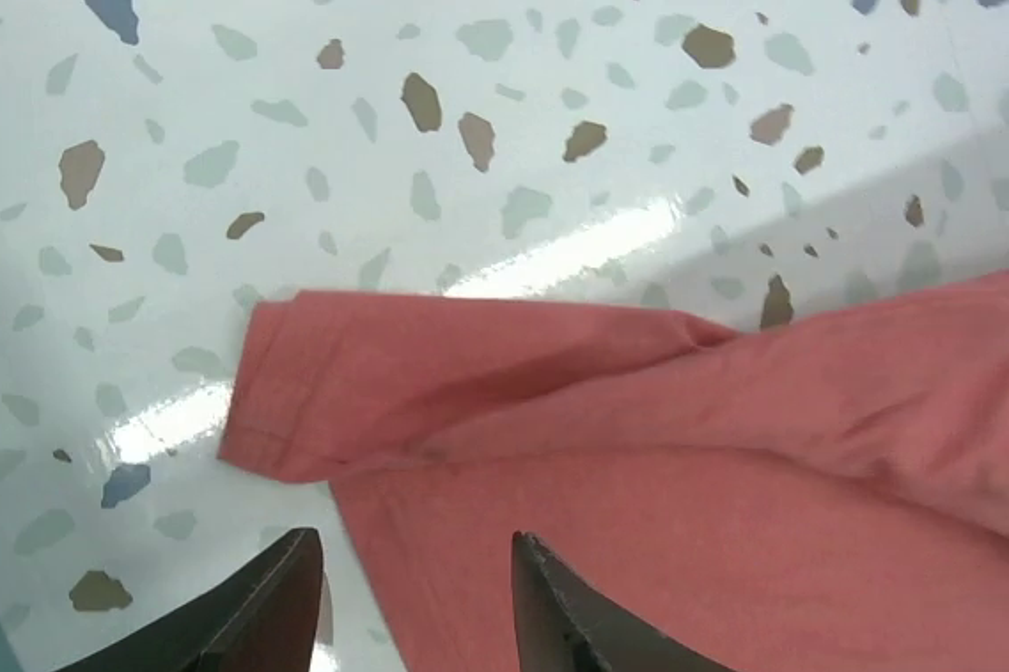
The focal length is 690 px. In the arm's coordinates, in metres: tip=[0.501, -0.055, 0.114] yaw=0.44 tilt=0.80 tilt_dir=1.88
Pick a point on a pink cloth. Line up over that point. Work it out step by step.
Pink cloth: pixel (786, 493)
Spot straight below the gripper: (387, 484)
Error right in the picture ≈ 0.160 m
Error up in the picture ≈ -0.007 m
Picture right, in the arm's axes = (cos(yaw), sin(yaw)) = (cos(0.44), sin(0.44)) = (0.905, 0.426)
Picture up, in the arm's axes = (-sin(yaw), cos(yaw)) = (-0.426, 0.905)
Move = error right * picture right + error up * picture up = 0.160 * (0.905, 0.426) + (-0.007) * (-0.426, 0.905) = (0.148, 0.062) m
Goal = tip + move = (0.501, -0.055) + (0.148, 0.062) = (0.649, 0.007) m
Length of the move = sqrt(0.148^2 + 0.062^2) = 0.160 m
Lined up to begin with (within 0.02 m)? 0.160 >= 0.02, so no
